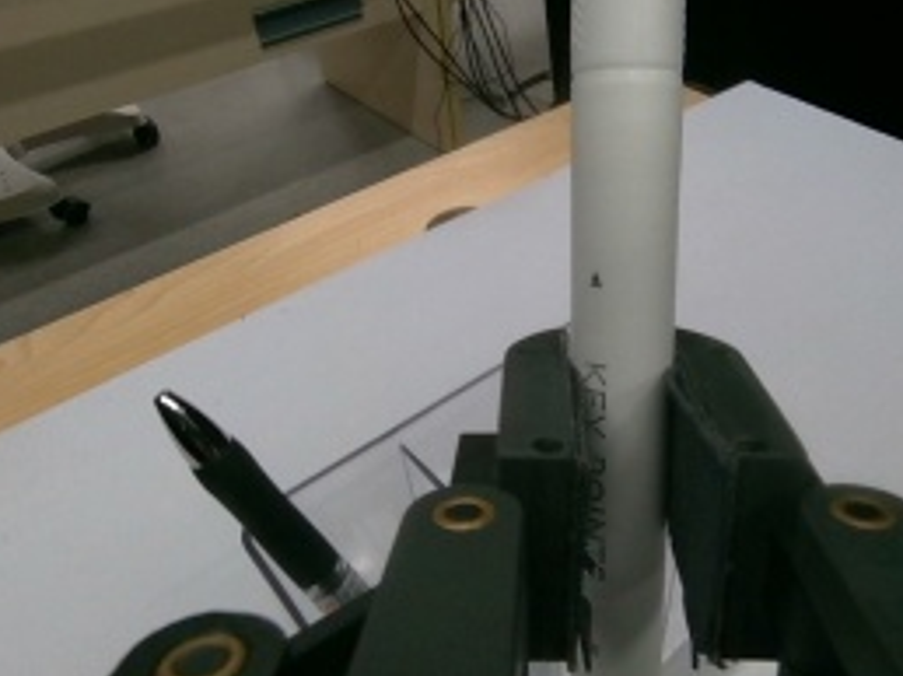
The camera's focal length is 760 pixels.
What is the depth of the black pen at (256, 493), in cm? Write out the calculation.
Actual span ≈ 1.2 cm
Edges: (232, 517), (272, 479)
Span in the image = √((272 - 232)² + (517 - 479)²) = 55 px
Depth = focal length × actual span / span in the image = 760 × 1.2 / 55 = 16.6 cm
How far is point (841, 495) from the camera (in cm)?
7.1
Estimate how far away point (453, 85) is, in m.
1.714
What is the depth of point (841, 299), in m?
0.380
